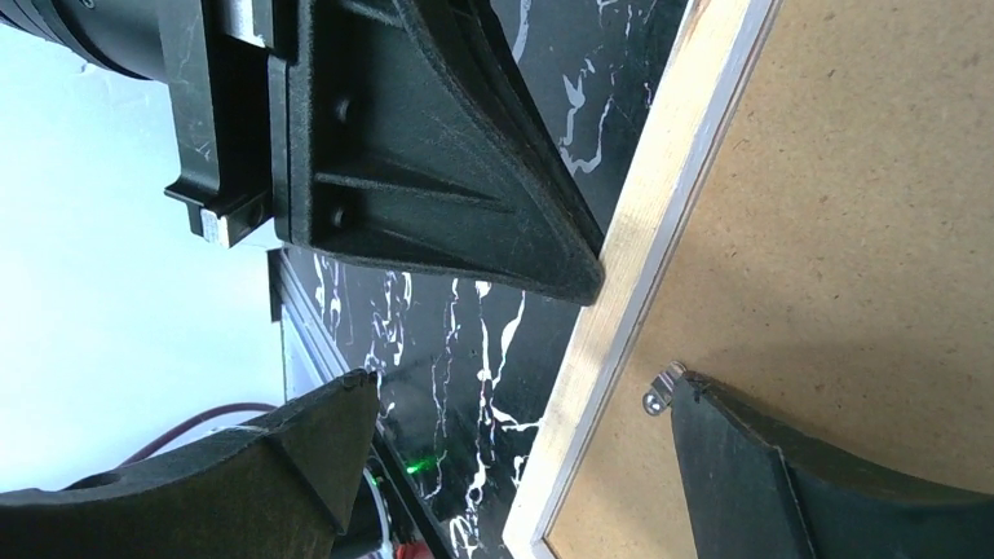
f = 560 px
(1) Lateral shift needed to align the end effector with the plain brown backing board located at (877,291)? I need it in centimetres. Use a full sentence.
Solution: The lateral offset of the plain brown backing board located at (877,291) from the gripper fingertips is 7.2 centimeters to the right.
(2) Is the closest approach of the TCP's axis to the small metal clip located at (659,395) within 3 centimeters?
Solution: No
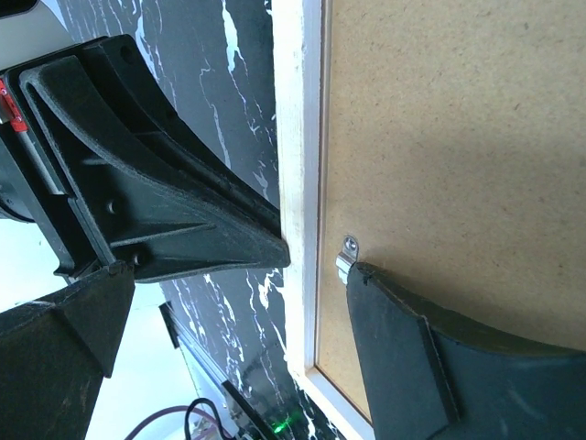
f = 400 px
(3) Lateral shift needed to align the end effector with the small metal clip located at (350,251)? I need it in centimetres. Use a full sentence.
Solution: The lateral offset of the small metal clip located at (350,251) from the gripper fingertips is 4.3 centimeters to the right.
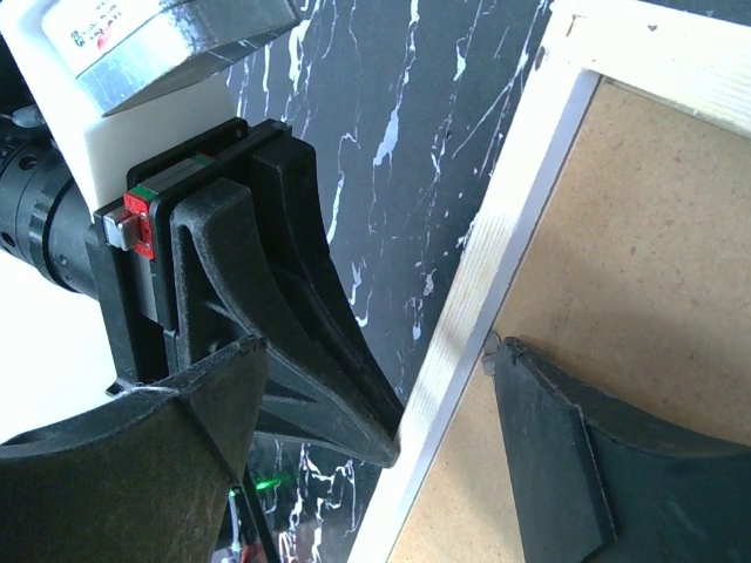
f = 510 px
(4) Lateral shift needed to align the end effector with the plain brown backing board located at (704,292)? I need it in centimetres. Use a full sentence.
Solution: The lateral offset of the plain brown backing board located at (704,292) from the gripper fingertips is 7.1 centimeters to the right.
